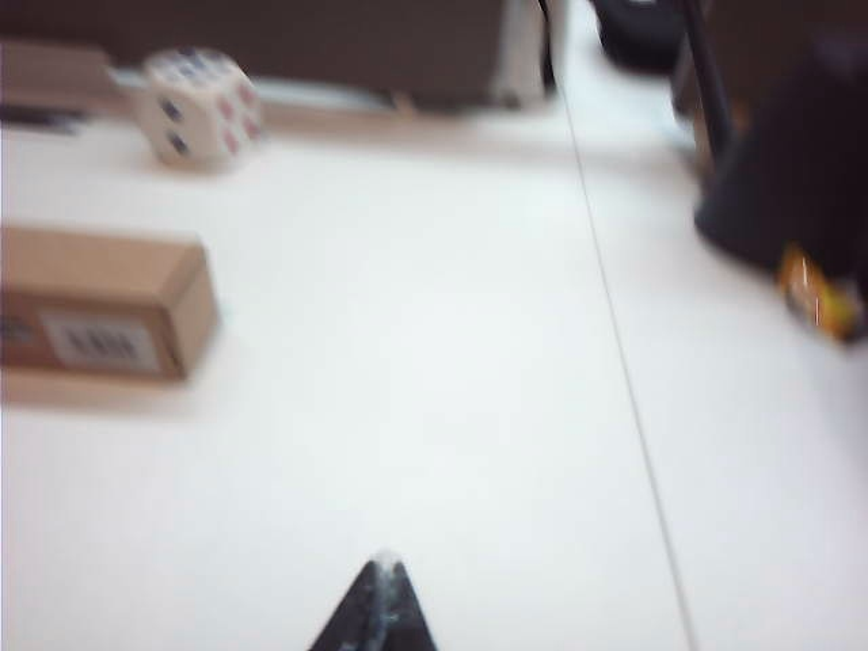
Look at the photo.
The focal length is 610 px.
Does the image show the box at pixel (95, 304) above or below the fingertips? above
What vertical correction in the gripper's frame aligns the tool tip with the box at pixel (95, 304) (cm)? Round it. 9 centimeters down
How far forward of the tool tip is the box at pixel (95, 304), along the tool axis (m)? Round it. 0.23 meters
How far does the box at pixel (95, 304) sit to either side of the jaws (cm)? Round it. 19 centimeters to the left
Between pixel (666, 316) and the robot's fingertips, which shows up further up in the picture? pixel (666, 316)
